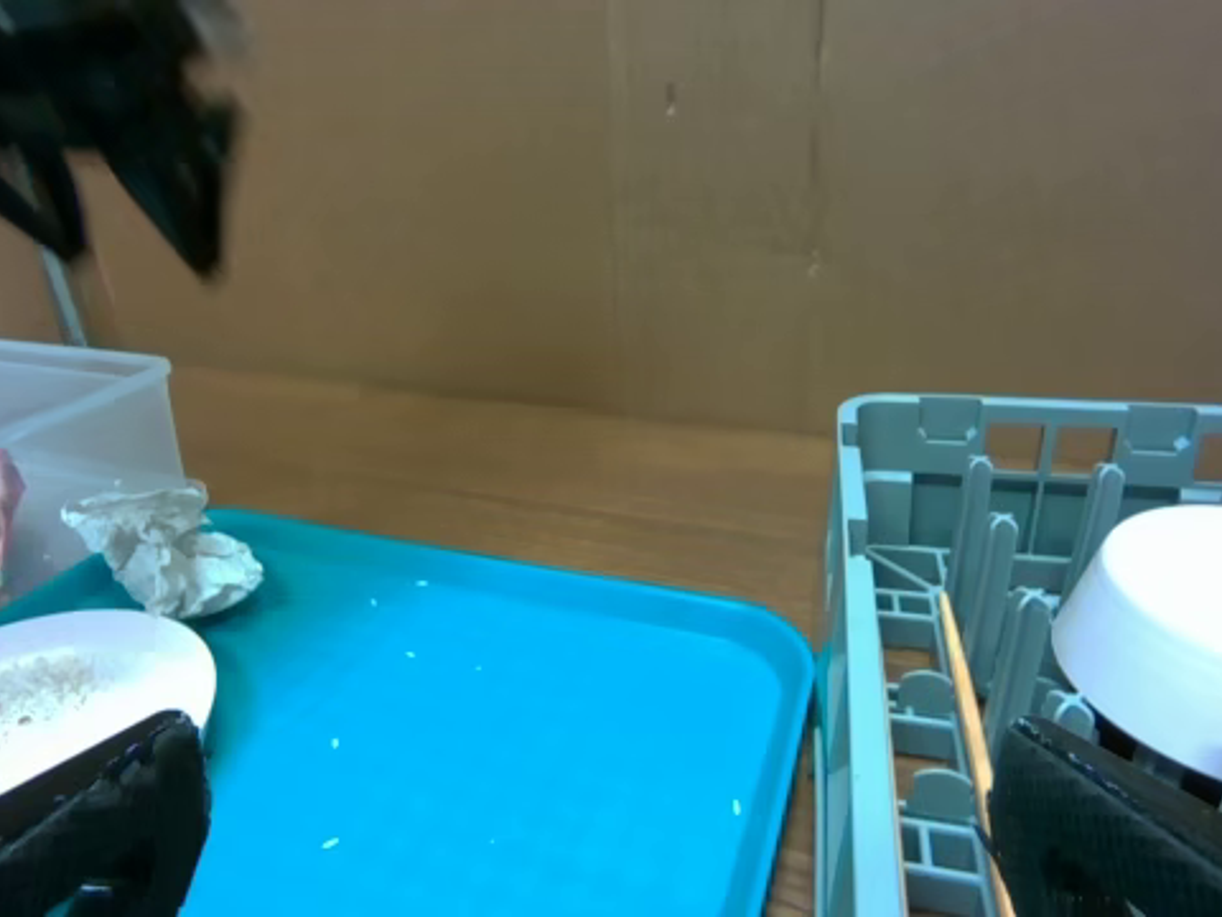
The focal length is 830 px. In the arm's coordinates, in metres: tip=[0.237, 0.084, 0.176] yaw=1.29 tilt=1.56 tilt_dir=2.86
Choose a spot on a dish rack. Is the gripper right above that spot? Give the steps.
Dish rack: at (986, 485)
Going straight down, the gripper lands: below the image
Offset right in the image ≈ 0.179 m
Offset up in the image ≈ 0.277 m
Image right, in the arm's axes = (cos(yaw), sin(yaw)) = (cos(1.29), sin(1.29)) = (0.277, 0.961)
Image up, in the arm's axes = (-sin(yaw), cos(yaw)) = (-0.961, 0.277)
Move = offset right × image right + offset up × image up = 0.179 × (0.277, 0.961) + 0.277 × (-0.961, 0.277) = (-0.217, 0.249) m
Goal = tip + move = (0.237, 0.084) + (-0.217, 0.249) = (0.020, 0.333) m
Distance to move = √((-0.217)² + 0.249²) = 0.330 m
Lined up (within 0.02 m)? 0.330 ≥ 0.02, so no
